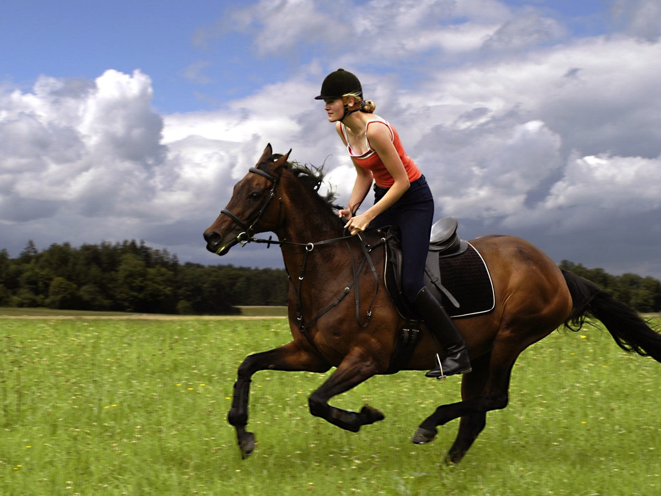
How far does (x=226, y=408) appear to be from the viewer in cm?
945

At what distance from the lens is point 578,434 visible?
844cm

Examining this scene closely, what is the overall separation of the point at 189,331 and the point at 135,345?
1694 mm

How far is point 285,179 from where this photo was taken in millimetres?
6629

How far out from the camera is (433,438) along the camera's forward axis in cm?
687

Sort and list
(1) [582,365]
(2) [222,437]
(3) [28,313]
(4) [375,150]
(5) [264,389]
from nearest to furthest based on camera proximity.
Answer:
1. (4) [375,150]
2. (2) [222,437]
3. (5) [264,389]
4. (1) [582,365]
5. (3) [28,313]

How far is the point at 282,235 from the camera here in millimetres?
6704

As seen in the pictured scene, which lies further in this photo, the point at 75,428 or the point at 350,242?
the point at 75,428

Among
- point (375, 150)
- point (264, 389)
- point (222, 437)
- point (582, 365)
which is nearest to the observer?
point (375, 150)

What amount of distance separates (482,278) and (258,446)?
2.80m

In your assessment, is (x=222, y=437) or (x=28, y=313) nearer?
(x=222, y=437)

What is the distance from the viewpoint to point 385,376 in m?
11.7

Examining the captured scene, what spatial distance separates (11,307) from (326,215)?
16239 millimetres

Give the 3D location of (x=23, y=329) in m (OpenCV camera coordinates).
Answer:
(-5.97, 1.58, 15.07)

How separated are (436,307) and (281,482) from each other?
6.52ft

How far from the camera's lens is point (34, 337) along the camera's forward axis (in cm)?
1423

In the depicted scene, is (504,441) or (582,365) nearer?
(504,441)

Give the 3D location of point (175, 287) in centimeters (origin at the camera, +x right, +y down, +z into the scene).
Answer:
(-395, 102, 1965)

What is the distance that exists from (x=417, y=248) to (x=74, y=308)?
15676mm

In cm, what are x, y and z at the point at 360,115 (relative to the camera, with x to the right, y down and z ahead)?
(25, -111, 644)

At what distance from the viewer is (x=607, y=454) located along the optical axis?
25.0 feet

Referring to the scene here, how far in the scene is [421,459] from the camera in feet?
24.0

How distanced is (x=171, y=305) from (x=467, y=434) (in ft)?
44.2
